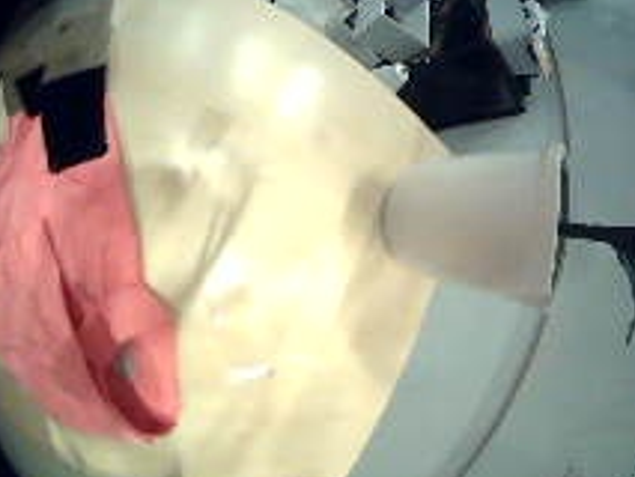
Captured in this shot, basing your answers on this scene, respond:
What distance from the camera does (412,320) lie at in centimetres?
35.8

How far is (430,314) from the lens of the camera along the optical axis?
76.3 centimetres

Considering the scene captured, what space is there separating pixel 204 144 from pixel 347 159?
16.2cm

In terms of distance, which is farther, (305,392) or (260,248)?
(305,392)

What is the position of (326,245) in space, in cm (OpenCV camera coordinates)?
(1.0, 0.9, 26.8)

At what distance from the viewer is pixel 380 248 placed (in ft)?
0.999

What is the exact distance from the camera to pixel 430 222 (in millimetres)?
225

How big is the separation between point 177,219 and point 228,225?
0.163ft

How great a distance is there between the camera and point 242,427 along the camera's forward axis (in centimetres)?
24.3

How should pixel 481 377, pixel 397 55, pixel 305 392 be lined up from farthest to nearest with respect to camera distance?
pixel 397 55
pixel 481 377
pixel 305 392

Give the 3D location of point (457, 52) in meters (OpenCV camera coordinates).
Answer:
(0.483, -0.692, 0.558)

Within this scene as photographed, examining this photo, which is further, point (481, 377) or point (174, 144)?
point (481, 377)

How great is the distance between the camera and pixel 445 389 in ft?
2.005

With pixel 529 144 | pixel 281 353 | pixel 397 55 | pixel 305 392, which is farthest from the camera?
pixel 397 55

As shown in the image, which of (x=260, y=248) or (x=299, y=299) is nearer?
(x=260, y=248)

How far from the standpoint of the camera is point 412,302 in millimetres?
351

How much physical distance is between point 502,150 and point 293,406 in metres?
1.119

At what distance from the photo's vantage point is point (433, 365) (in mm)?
680

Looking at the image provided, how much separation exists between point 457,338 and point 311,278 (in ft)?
2.273

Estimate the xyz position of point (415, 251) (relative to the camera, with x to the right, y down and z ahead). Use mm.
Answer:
(119, 16, 254)

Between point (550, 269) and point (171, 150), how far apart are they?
1.143ft

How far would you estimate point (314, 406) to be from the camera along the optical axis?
0.947 feet

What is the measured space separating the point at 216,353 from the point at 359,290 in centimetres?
19.5
